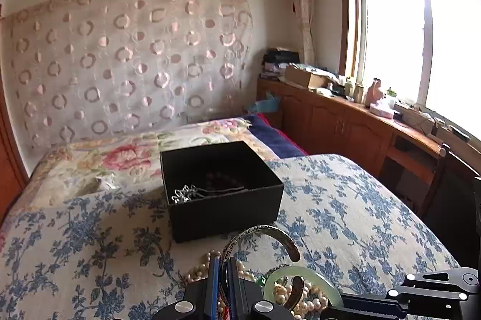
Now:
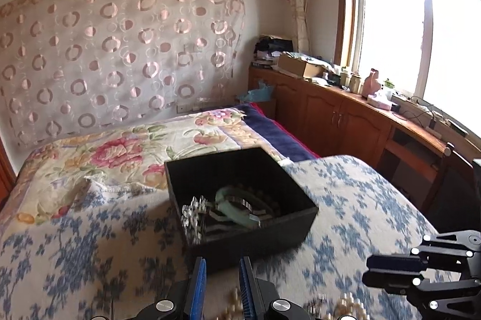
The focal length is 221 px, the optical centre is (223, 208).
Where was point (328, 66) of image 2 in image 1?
[333, 77]
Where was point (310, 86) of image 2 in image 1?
[314, 97]
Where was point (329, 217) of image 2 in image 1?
[305, 202]
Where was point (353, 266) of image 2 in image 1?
[324, 243]
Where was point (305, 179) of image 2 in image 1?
[287, 172]
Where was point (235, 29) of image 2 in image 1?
[243, 41]
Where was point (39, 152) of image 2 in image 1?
[52, 153]
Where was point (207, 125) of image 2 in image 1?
[214, 134]
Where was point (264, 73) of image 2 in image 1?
[271, 85]
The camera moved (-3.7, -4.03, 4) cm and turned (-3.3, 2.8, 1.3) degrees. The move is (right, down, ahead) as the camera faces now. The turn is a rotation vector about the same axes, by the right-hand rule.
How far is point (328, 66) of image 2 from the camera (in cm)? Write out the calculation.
Match in image 1: (333, 77)
Lens distortion: too large to triangulate
Estimated depth ≈ 133.3 cm
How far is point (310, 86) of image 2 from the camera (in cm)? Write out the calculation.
Match in image 1: (314, 97)
Lens distortion: too large to triangulate
Estimated depth ≈ 135.3 cm
